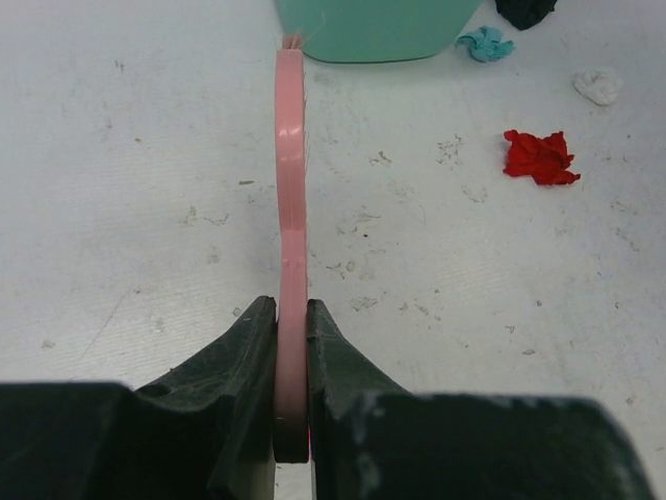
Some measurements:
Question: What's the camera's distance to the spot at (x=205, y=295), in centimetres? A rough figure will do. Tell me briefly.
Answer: Roughly 34 cm.

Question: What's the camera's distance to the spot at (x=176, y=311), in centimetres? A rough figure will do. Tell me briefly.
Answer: Roughly 34 cm.

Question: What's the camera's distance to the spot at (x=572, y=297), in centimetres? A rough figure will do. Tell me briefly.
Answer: Roughly 41 cm.

